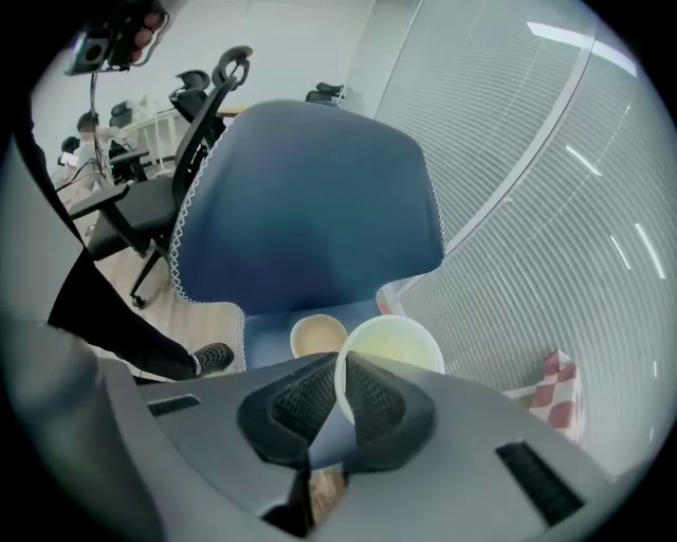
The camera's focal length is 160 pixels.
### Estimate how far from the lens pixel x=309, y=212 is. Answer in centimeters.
21.1 centimeters

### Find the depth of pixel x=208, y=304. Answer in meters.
0.767 meters

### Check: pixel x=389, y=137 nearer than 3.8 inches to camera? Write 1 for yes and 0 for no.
0

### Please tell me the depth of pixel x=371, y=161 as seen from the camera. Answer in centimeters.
20.2 centimeters

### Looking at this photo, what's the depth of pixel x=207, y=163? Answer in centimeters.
13.0 centimeters

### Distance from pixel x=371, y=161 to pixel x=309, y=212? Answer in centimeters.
11.6 centimeters

